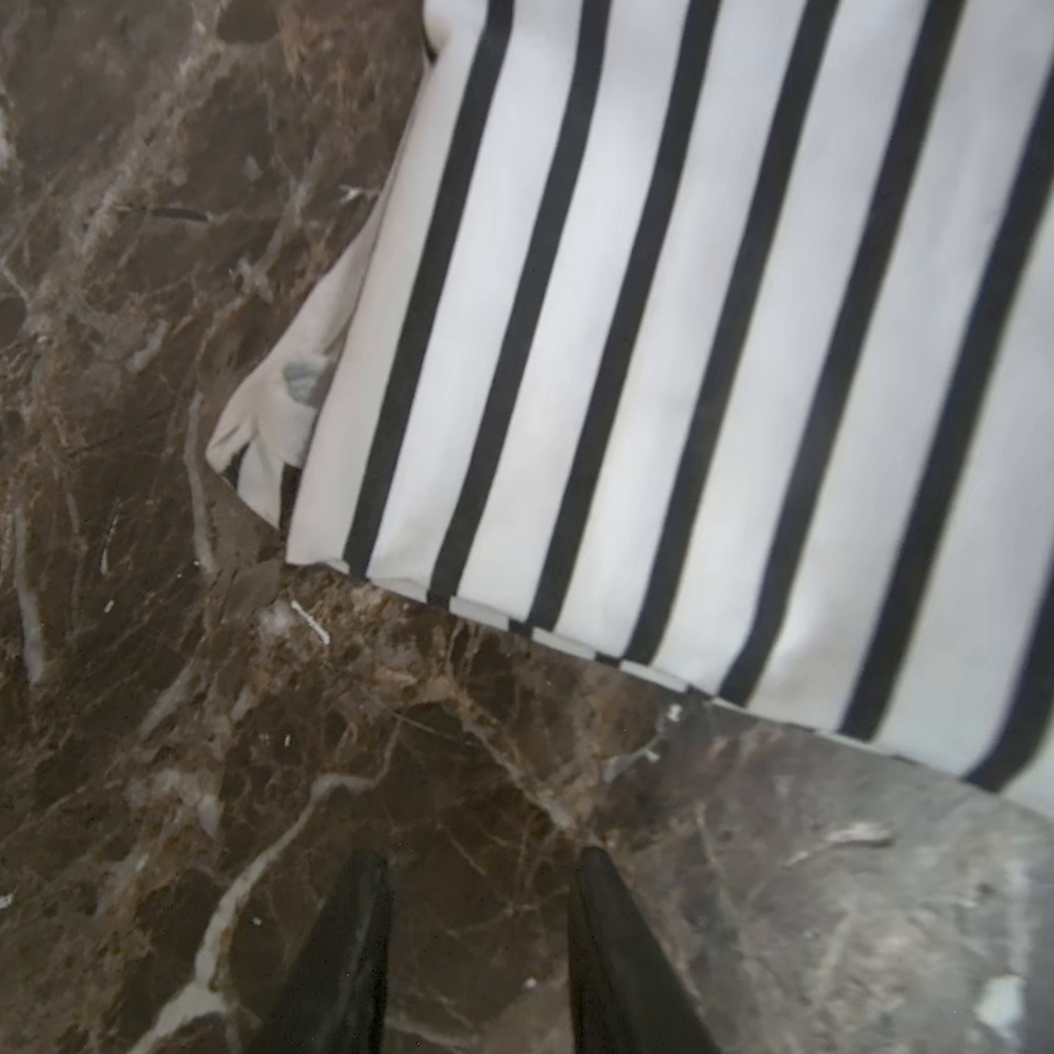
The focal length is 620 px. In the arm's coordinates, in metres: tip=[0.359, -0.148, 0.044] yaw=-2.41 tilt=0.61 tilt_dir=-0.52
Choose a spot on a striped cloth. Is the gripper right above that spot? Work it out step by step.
Striped cloth: at (818, 360)
Spot straight below the gripper: (512, 809)
Gap right in the image ≈ 0.057 m
Gap up in the image ≈ 0.077 m
Image right, in the arm's axes = (cos(yaw), sin(yaw)) = (cos(-2.41), sin(-2.41)) = (-0.744, -0.668)
Image up, in the arm's axes = (-sin(yaw), cos(yaw)) = (0.668, -0.744)
Move = gap right × image right + gap up × image up = 0.057 × (-0.744, -0.668) + 0.077 × (0.668, -0.744) = (0.009, -0.095) m
New position = tip + move = (0.359, -0.148) + (0.009, -0.095) = (0.368, -0.243) m
Length of the move = √(0.009² + (-0.095)²) = 0.095 m
Lined up (within 0.02 m)? 0.095 ≥ 0.02, so no
